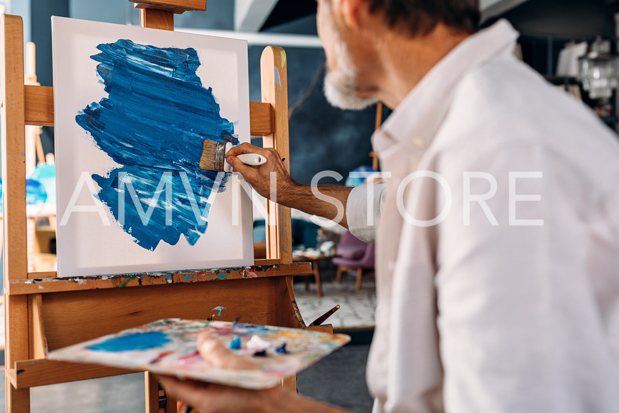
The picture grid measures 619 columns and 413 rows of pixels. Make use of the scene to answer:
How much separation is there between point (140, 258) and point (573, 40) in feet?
19.3

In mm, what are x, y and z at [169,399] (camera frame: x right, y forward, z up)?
(-365, 1242, -501)

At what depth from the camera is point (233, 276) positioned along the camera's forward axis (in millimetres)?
1209

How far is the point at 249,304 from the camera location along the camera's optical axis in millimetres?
1252

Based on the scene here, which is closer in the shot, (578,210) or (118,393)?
(578,210)

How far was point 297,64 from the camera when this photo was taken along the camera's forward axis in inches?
244

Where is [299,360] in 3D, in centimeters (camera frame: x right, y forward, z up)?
(-1, 67, -22)

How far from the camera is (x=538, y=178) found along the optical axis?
50cm

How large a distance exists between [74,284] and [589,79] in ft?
15.0

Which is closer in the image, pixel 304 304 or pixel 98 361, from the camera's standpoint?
pixel 98 361

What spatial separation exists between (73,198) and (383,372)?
2.69 ft

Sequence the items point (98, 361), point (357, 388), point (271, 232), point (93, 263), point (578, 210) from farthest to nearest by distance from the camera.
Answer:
1. point (357, 388)
2. point (271, 232)
3. point (93, 263)
4. point (98, 361)
5. point (578, 210)

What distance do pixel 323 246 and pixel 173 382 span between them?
15.4 ft

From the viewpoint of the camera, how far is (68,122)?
1104 mm

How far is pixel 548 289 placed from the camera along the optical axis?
489mm

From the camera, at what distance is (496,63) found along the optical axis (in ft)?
2.03

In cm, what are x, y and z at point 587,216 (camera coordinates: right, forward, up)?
(30, 52, -1)

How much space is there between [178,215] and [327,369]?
2.03 meters

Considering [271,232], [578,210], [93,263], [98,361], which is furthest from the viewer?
[271,232]

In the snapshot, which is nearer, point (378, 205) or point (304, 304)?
point (378, 205)

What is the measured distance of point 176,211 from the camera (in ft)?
4.00

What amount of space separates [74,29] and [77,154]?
0.30m

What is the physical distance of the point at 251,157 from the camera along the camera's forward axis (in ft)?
4.09
